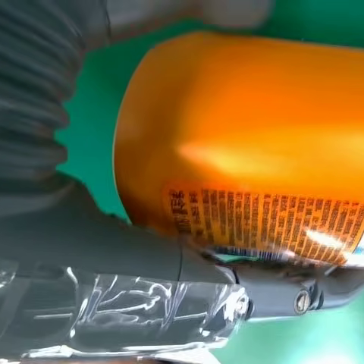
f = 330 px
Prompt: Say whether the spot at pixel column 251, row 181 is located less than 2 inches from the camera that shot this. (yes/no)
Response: No

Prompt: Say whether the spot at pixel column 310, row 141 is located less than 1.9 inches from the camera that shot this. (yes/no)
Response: No

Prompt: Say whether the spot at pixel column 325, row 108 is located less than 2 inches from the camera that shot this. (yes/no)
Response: No

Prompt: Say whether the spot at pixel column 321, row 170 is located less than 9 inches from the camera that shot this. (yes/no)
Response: Yes

